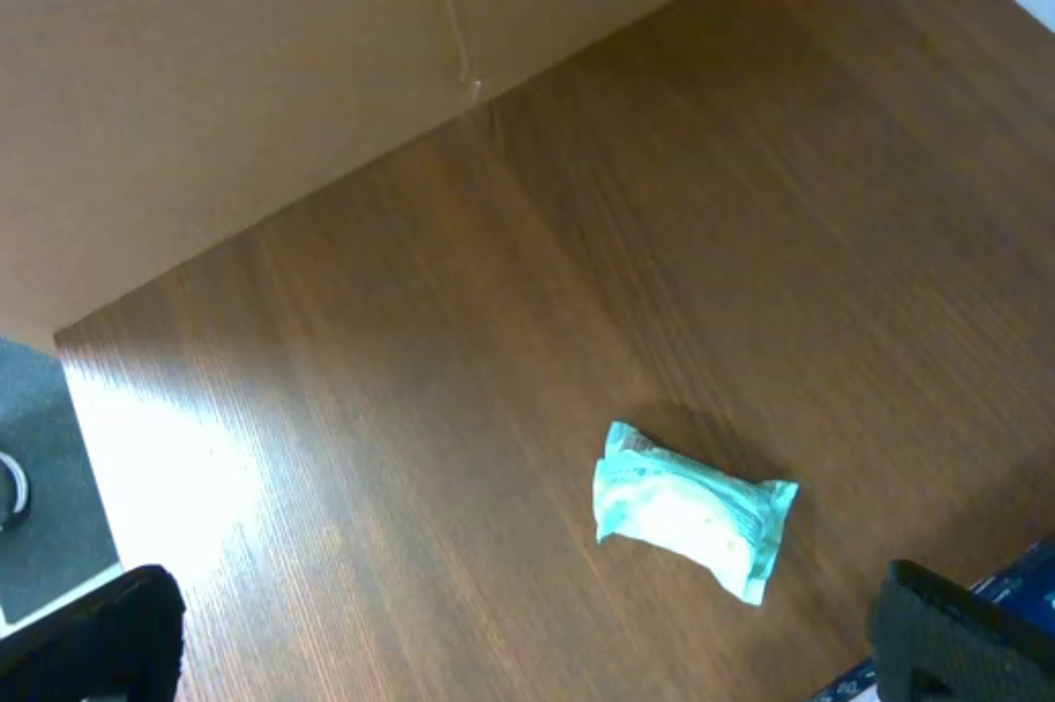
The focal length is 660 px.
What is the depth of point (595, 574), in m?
0.417
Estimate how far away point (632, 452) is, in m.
0.407
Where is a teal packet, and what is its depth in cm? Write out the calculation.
Pixel: (675, 505)
Endpoints: (593, 481), (778, 545)
Size in pixels = √((778 - 593)² + (545 - 481)²) = 196 px
Physical size ≈ 11.4 cm
Depth = focal length · physical size / size in pixels = 660 · 11.4 / 196 = 38.4 cm
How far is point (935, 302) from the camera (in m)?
0.454
